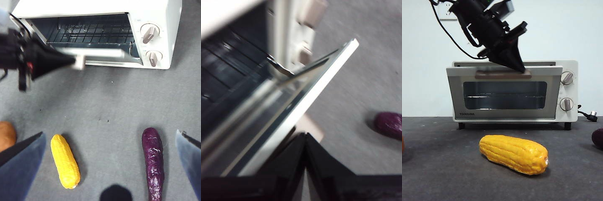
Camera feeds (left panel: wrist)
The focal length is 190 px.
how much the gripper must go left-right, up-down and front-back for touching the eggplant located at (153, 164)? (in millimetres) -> 79 mm to the right, 176 mm down, 180 mm forward
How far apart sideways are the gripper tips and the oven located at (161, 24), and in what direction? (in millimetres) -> 86 mm to the right
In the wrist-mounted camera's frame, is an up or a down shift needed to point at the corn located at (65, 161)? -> down
